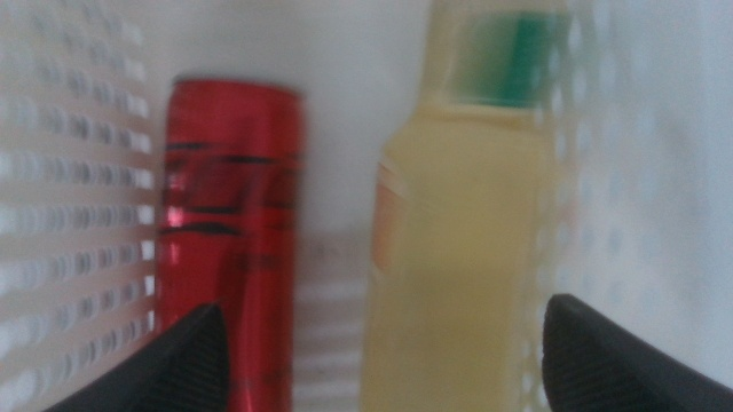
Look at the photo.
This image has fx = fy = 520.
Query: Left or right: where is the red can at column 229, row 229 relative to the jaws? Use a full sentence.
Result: To grasp the red can at column 229, row 229, the jaws have to slide left.
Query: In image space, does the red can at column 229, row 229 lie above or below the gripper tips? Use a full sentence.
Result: In the photo, the red can at column 229, row 229 is above the gripper tips.
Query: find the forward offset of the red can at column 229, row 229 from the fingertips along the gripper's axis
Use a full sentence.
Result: The remaining forward travel before the fingers are even with the red can at column 229, row 229 is 0.084 meters.
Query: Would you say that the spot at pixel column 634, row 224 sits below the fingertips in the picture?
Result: No.
